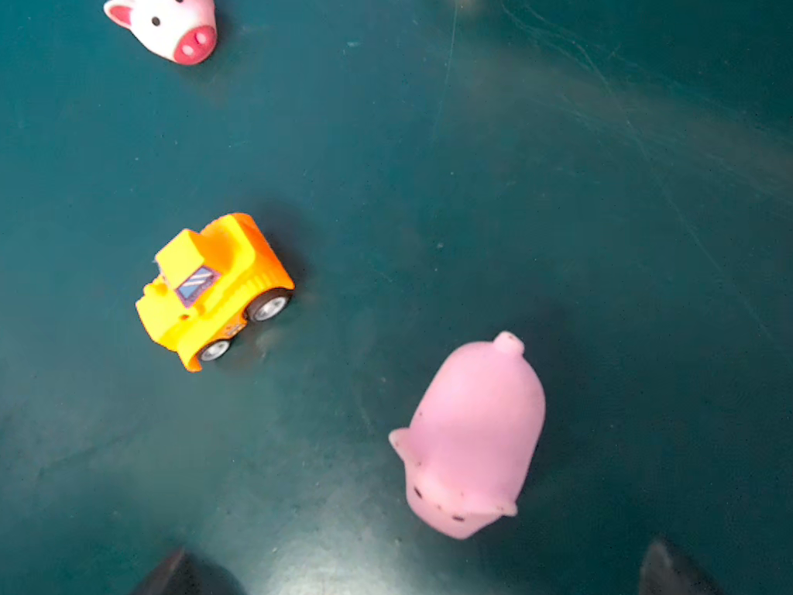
If something were placed exactly halfway between the orange vehicle at x=213, y=288 and the pigs at x=470, y=437, would it appear to the left of the orange vehicle at x=213, y=288? Format: JSON
=> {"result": "no"}
To touch the pigs at x=470, y=437 and then the orange vehicle at x=213, y=288, should the gripper travel to the left or right? Format: JSON
=> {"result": "left"}
